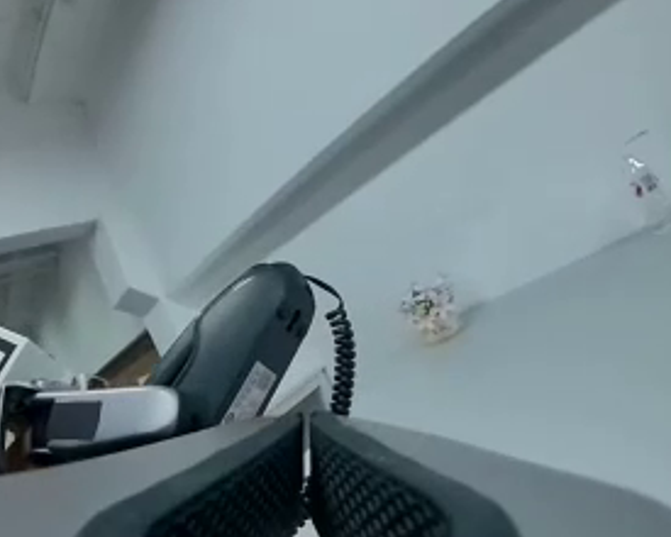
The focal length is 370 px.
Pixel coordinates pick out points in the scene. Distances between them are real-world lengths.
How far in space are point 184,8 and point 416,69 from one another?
1179mm

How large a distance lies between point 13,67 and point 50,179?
82.8 centimetres

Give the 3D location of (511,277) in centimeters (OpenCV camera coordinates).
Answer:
(55.3, 3.4, 111.3)

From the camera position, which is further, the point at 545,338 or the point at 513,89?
the point at 513,89

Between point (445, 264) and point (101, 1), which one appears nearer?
point (445, 264)

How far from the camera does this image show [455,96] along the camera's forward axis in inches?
40.95

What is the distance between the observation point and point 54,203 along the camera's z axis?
1789 mm

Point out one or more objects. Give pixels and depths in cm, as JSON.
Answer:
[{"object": "handset", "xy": [240, 335], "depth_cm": 19.0}]

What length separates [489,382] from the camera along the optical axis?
2.182 feet

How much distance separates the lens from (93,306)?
290.6cm

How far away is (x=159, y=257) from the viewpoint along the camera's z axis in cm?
196.6

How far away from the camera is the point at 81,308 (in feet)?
10.276

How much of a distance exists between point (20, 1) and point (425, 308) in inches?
99.83

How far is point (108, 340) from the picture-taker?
9.470 ft

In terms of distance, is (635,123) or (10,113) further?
(10,113)

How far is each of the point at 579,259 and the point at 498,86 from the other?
1.829 feet

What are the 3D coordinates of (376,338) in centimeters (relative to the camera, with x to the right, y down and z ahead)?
(16.5, 27.8, 146.6)

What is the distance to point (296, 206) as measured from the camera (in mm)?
1509
